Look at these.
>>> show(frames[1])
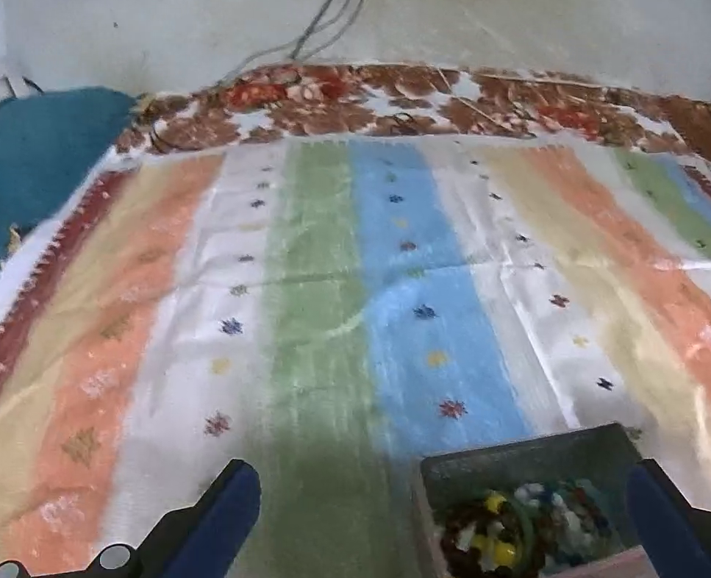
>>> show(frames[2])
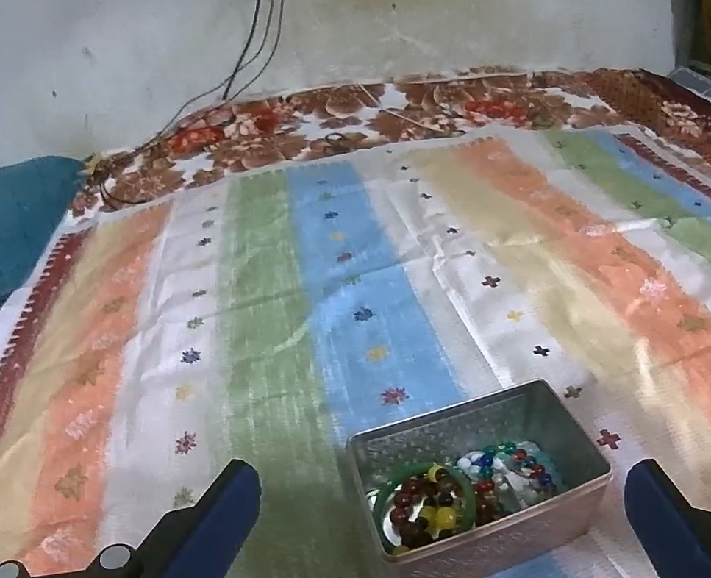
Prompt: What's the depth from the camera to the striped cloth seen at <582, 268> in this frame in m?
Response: 0.479

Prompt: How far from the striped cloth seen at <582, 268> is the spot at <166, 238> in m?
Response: 0.595

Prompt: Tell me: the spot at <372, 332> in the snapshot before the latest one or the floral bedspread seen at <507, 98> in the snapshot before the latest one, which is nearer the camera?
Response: spot at <372, 332> in the snapshot before the latest one

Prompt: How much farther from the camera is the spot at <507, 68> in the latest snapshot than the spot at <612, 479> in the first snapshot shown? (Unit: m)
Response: 0.830

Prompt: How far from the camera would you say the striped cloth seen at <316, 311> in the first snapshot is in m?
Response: 0.442

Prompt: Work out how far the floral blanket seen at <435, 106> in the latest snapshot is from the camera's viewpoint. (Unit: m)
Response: 0.966

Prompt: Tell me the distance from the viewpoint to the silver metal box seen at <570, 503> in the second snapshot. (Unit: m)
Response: 0.207

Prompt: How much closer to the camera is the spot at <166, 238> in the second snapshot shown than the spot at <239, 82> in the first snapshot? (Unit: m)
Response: 0.295

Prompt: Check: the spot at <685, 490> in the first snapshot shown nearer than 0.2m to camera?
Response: No.

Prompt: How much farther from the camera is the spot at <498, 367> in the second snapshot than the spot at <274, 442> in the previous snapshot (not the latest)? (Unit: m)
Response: 0.062

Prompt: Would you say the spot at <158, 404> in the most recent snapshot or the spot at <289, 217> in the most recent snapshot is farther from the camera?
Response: spot at <289, 217> in the most recent snapshot

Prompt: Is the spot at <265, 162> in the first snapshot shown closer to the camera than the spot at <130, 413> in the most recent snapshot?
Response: No.

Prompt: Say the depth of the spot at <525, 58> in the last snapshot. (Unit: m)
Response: 1.059

